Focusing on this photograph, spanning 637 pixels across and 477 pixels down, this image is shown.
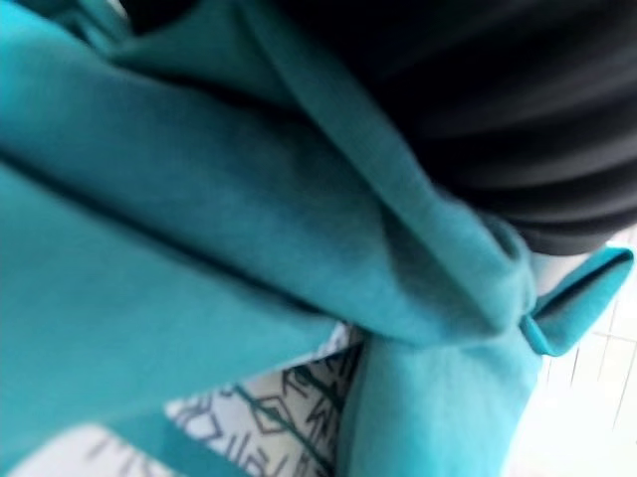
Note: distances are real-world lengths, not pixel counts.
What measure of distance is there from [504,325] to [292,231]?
6.1 centimetres

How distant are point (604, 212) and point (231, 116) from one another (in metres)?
0.09

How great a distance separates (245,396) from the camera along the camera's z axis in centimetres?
7.4

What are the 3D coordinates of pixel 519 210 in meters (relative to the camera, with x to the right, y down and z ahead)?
(0.050, -0.010, 0.078)

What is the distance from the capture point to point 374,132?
2.37 inches

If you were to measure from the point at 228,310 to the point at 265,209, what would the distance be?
0.02 metres

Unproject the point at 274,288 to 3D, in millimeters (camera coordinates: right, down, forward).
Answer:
(-12, 10, 71)

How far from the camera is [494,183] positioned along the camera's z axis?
7.2 cm

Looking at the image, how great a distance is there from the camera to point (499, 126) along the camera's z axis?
0.202 ft

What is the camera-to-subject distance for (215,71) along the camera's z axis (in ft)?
0.20

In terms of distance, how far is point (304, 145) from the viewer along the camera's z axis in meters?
0.07

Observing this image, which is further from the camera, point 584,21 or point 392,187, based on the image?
point 392,187

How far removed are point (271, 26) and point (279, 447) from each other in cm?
9.2

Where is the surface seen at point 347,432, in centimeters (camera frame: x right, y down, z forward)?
(0.6, 5.3, 8.6)

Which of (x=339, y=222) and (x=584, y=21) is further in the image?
(x=339, y=222)

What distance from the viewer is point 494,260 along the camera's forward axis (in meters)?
0.07

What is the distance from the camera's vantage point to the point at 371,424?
0.268 feet

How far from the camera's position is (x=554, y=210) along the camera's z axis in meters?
0.08

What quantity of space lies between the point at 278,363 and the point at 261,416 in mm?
17

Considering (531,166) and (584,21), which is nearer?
(584,21)

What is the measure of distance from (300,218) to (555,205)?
0.208 ft
